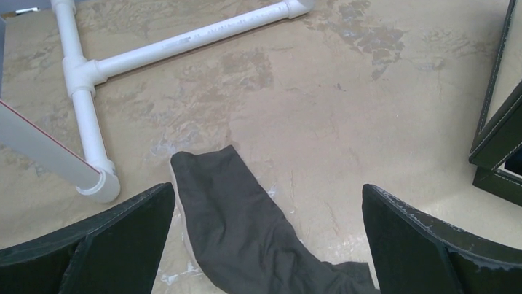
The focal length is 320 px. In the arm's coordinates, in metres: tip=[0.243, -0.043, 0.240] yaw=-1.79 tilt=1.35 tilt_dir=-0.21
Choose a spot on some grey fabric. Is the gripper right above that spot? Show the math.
Grey fabric: pixel (255, 260)
Where the gripper would land: (279, 258)
Error right in the picture ≈ -0.024 m
Error up in the picture ≈ -0.004 m
Picture right, in the arm's axes = (cos(yaw), sin(yaw)) = (cos(-1.79), sin(-1.79)) = (-0.217, -0.976)
Picture up, in the arm's axes = (-sin(yaw), cos(yaw)) = (0.976, -0.217)
Move = error right × picture right + error up × picture up = -0.024 × (-0.217, -0.976) + (-0.004) × (0.976, -0.217) = (0.001, 0.024) m
Target = tip + move = (0.243, -0.043) + (0.001, 0.024) = (0.244, -0.019) m
Distance to move = √(0.001² + 0.024²) = 0.024 m
Lined up (within 0.02 m)? 0.024 ≥ 0.02, so no
